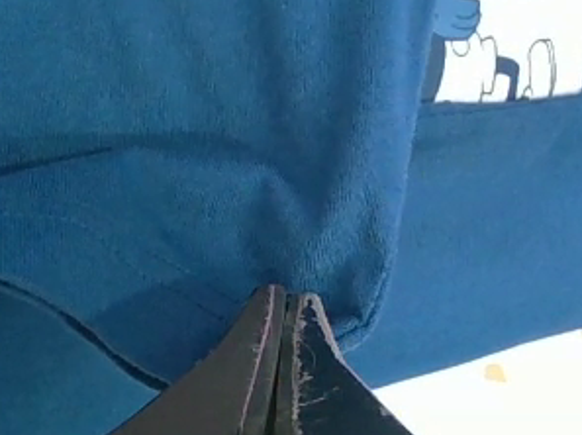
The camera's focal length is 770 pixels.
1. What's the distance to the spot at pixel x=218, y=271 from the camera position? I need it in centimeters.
18 centimeters
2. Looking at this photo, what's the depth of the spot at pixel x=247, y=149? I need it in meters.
0.18 meters
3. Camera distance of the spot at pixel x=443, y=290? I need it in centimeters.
25 centimeters
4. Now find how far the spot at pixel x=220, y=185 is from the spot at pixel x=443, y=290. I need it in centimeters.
11 centimeters
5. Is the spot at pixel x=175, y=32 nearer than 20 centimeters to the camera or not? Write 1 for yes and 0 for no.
1
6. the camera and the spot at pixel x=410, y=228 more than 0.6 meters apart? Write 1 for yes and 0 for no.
0
